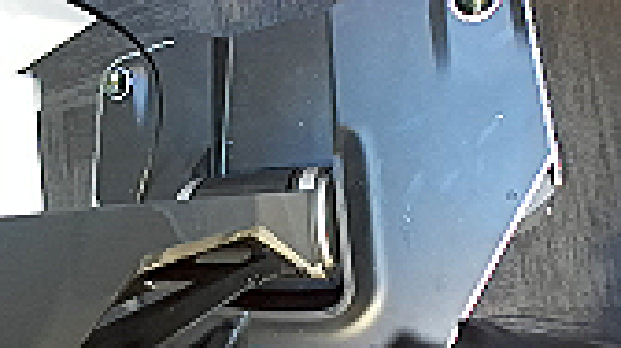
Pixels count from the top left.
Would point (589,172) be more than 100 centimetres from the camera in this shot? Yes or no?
no
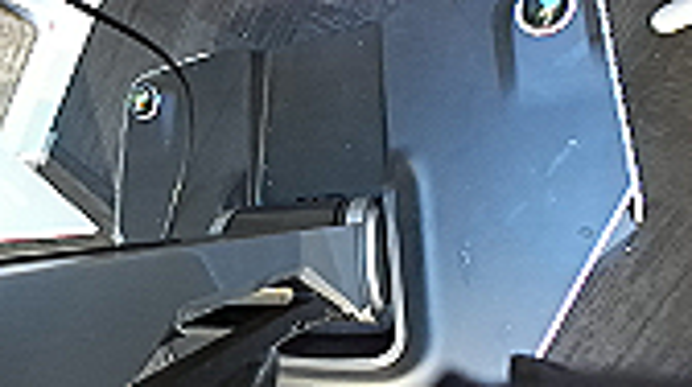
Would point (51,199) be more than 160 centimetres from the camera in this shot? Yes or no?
no
